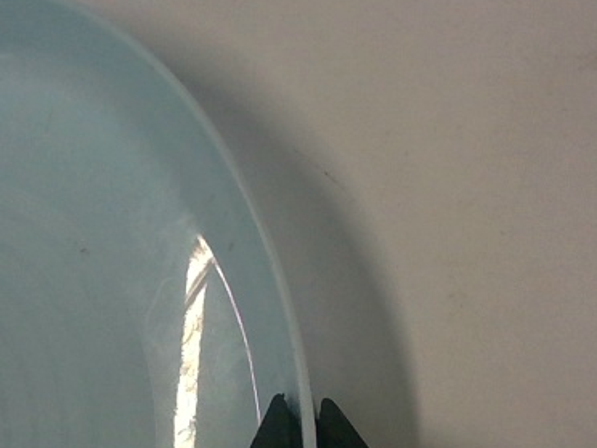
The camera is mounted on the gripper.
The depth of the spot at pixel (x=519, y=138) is 10.5 cm.
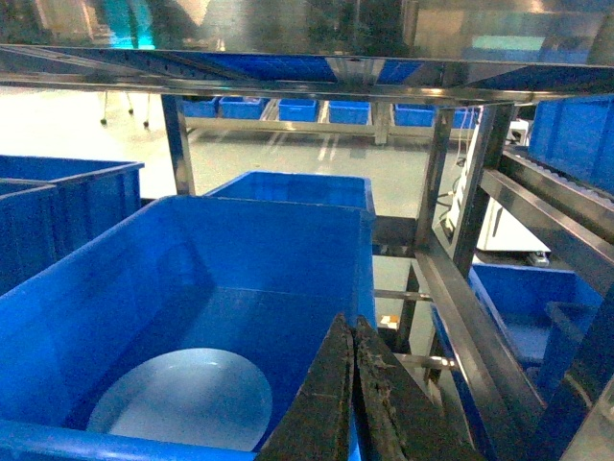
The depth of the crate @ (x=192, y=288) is 65.7 cm.
